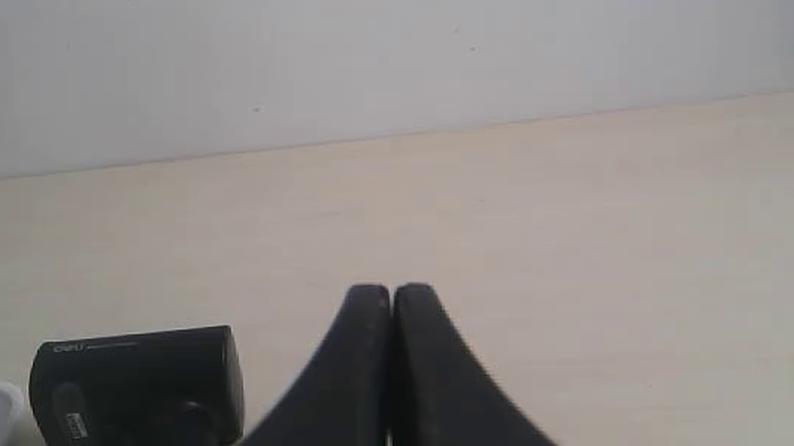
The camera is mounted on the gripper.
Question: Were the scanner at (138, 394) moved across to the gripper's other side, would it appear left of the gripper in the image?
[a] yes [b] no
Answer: b

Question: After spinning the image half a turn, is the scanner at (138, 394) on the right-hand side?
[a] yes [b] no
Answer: a

